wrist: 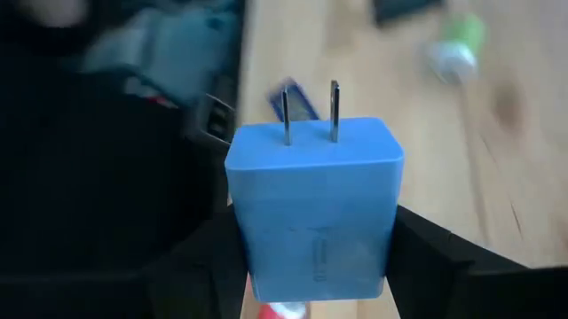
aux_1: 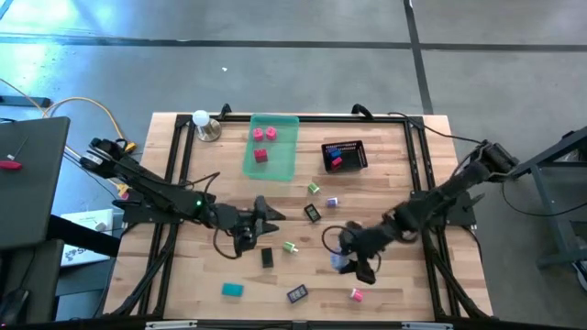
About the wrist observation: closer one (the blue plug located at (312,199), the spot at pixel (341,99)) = blue plug located at (312,199)
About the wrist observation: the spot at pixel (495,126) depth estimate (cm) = 21.5
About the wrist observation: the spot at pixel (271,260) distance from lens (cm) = 9.0
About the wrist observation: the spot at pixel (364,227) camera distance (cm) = 8.3
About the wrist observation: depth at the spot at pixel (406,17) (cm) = 27.3
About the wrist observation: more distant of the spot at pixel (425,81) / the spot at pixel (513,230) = spot at pixel (425,81)
